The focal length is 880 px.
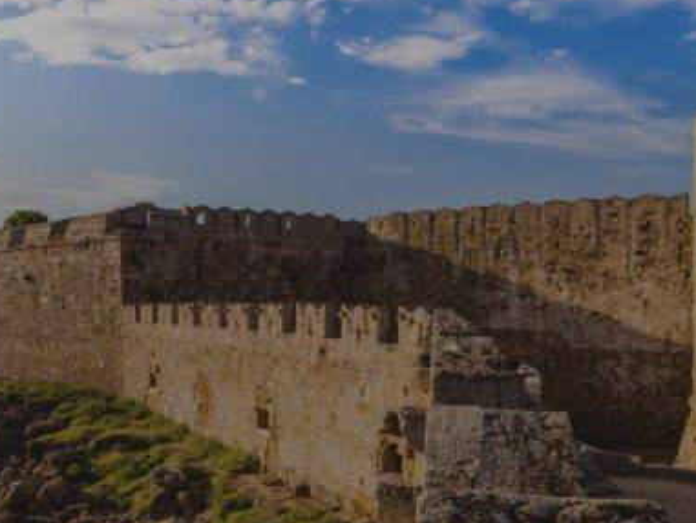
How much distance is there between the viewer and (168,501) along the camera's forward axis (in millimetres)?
16338

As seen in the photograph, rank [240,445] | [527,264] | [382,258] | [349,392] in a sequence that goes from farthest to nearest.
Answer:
[382,258], [527,264], [240,445], [349,392]

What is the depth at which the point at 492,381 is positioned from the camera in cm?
904

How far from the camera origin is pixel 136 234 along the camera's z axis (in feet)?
81.9

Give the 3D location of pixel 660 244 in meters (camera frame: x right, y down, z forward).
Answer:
(6.97, -0.39, 19.32)

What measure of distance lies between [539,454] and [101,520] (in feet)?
45.7

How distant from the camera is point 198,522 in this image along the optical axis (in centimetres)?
1509

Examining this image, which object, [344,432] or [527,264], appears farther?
[527,264]

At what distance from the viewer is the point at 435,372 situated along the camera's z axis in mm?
9585

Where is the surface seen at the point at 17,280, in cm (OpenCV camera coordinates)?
(-1120, 65, 3031)

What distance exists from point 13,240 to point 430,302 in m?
15.2

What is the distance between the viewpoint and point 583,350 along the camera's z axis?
20.6m

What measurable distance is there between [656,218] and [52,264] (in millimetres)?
18372

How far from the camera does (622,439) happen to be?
19726 mm

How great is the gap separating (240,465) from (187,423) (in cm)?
410

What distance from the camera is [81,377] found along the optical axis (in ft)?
87.1

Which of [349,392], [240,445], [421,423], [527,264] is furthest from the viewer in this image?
[527,264]

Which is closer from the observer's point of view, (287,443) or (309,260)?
(287,443)

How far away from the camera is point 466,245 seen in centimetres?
2380

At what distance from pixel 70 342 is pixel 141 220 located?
476cm

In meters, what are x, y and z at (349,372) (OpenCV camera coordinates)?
(0.04, 1.70, 13.54)

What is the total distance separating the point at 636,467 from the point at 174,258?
15.0 m
